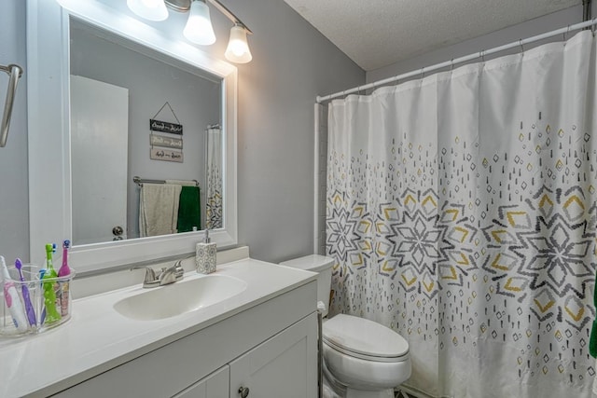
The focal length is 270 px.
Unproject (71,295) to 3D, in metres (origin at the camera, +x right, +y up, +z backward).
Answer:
(-0.66, -0.28, -0.78)

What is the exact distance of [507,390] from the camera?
4.41 feet

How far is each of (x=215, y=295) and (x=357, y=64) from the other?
2.29 metres

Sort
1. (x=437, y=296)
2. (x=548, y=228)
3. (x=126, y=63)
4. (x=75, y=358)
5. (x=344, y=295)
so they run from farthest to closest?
1. (x=344, y=295)
2. (x=437, y=296)
3. (x=548, y=228)
4. (x=126, y=63)
5. (x=75, y=358)

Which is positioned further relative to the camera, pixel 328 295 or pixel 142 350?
pixel 328 295

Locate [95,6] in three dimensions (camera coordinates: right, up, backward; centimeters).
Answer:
(-70, 66, -93)

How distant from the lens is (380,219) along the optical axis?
1.71 meters

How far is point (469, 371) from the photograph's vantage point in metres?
1.44

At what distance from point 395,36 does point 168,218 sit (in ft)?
6.64

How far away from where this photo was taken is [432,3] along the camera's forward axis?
5.51 ft

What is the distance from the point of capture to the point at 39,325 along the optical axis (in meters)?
0.67

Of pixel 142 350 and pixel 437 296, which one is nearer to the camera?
pixel 142 350

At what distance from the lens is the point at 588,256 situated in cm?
117

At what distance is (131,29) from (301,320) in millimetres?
1289

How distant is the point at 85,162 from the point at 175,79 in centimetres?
52

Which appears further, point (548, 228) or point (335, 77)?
point (335, 77)

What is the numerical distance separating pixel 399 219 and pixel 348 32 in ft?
4.58

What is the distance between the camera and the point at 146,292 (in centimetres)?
95

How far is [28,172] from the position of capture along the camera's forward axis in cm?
79

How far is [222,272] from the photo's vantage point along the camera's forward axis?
1.18 meters

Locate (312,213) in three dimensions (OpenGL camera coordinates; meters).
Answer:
(0.10, -0.11, -1.96)

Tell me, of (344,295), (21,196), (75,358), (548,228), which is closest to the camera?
(75,358)

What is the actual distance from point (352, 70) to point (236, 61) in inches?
54.6
